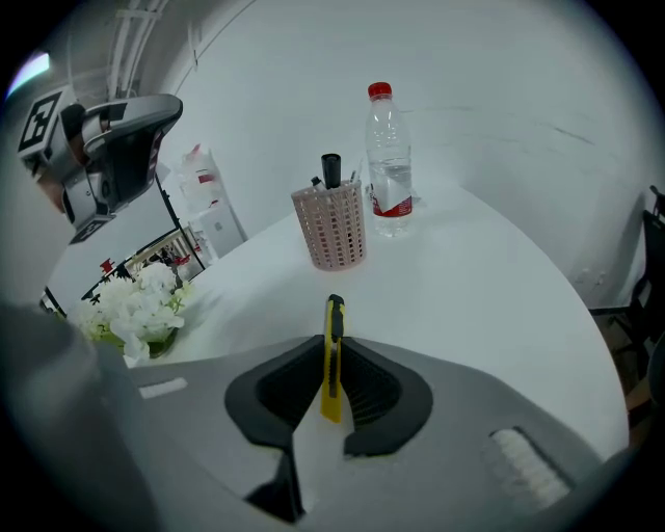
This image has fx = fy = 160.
[INFO] larger camera distance the spot at (451, 166) or the spot at (318, 149): The spot at (318, 149).
[INFO] the spot at (272, 130) rearward offset from the spot at (372, 132): 454 mm.
[INFO] closest between the spot at (196, 278) and the spot at (443, 265): The spot at (443, 265).
[INFO] depth of the spot at (241, 247): 335 mm.
[INFO] distance the spot at (241, 247) to the spot at (196, 278): 120 mm.
